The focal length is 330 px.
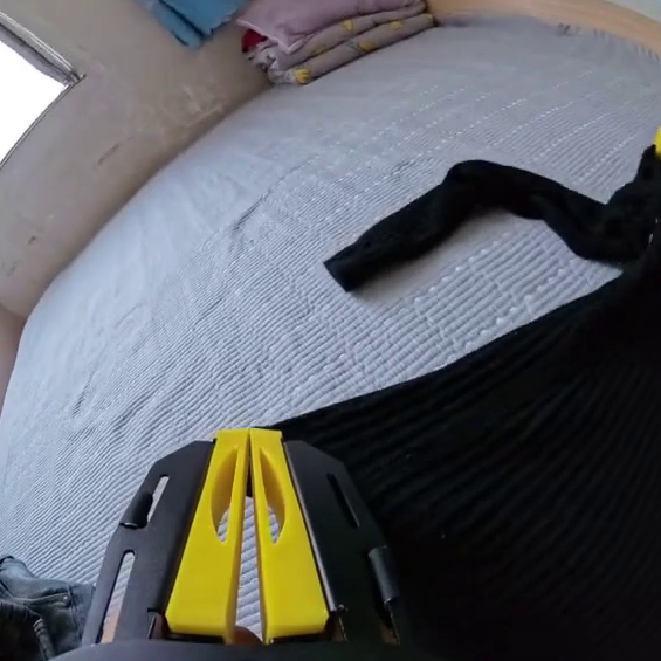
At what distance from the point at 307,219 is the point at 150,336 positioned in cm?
30.7

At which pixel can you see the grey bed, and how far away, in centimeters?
(344,198), 47.7 centimeters

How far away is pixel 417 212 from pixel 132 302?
556mm

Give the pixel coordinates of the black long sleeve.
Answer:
[579, 502]

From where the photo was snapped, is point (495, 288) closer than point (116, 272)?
Yes

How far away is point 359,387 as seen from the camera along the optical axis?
282 mm

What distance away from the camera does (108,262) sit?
2.870 ft

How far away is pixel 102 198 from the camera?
1.257 m

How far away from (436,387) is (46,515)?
610mm

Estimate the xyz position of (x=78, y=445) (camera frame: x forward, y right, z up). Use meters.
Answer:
(0.412, -0.411, -0.170)

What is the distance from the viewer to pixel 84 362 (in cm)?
56.7

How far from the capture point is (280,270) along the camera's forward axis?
433mm

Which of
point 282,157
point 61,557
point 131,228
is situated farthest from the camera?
point 131,228

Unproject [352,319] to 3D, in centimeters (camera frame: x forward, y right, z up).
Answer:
(33.2, 2.2, 1.1)

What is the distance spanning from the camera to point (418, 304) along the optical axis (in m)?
0.314

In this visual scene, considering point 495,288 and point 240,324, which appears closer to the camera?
point 495,288

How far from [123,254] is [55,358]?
1.165 feet

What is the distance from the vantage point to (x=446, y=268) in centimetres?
32.7

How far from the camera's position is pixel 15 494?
0.423 meters
